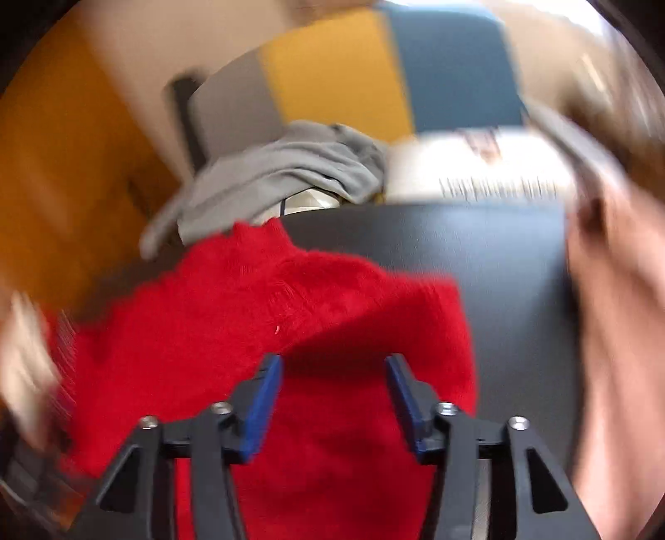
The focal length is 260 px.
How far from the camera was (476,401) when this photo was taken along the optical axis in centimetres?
13.9

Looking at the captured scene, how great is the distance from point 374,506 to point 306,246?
0.854ft

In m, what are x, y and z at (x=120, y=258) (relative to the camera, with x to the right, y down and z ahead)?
(-0.981, -0.149, 0.887)

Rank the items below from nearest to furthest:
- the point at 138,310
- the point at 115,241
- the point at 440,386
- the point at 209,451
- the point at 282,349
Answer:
the point at 209,451, the point at 440,386, the point at 282,349, the point at 138,310, the point at 115,241

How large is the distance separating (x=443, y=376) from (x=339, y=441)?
0.249 feet

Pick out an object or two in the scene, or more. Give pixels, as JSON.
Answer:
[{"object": "pink garment", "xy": [615, 312]}]

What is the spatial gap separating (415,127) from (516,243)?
601 mm

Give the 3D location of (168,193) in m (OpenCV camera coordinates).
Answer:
(-0.903, -0.539, 1.145)

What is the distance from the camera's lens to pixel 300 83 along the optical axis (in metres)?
0.582

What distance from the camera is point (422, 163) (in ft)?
1.583

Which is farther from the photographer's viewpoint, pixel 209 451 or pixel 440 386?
pixel 440 386

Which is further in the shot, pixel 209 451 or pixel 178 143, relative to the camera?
pixel 178 143

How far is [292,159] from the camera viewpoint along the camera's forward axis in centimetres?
57.5

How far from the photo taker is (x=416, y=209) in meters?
0.270

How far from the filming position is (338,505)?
113 millimetres

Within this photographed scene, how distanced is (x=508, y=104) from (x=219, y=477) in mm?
903

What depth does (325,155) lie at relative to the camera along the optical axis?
58.3 cm

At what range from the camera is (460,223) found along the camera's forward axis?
23.7cm
